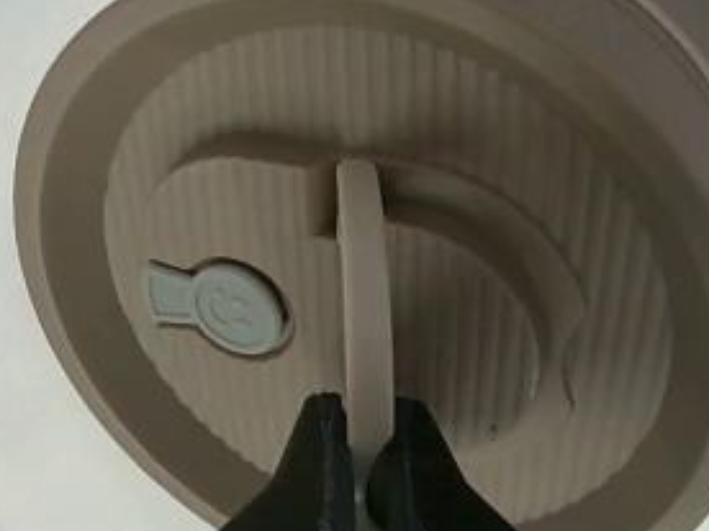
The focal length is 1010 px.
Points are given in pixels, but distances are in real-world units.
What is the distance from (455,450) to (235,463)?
4.7cm

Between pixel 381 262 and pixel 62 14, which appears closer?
pixel 381 262

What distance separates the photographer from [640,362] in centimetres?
13.8

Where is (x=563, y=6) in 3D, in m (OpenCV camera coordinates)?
(0.025, -0.031, 0.118)

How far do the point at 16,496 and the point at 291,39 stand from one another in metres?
0.25

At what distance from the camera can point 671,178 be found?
4.68 inches

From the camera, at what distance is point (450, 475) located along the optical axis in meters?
0.11

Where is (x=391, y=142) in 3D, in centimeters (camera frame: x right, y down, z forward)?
(0.5, -1.6, 13.2)

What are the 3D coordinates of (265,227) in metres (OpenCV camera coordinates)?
(-0.012, -0.005, 0.142)

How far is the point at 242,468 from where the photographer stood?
0.18 meters

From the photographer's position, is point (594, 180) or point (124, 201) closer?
point (594, 180)

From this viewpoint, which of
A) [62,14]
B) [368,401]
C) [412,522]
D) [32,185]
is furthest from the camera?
[62,14]

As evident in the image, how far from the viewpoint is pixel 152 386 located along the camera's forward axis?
6.89 inches

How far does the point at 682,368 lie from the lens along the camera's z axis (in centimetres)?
13.6

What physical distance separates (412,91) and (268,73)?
0.066 ft

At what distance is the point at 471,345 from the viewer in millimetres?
138

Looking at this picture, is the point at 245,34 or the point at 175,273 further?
the point at 175,273

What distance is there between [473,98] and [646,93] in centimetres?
2.1

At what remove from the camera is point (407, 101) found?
0.419 feet

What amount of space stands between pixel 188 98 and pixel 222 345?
0.04 metres

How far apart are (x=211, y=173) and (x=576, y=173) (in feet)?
0.17

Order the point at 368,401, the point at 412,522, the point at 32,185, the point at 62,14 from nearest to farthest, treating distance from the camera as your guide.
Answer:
the point at 412,522, the point at 368,401, the point at 32,185, the point at 62,14

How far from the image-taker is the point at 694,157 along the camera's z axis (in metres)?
0.12
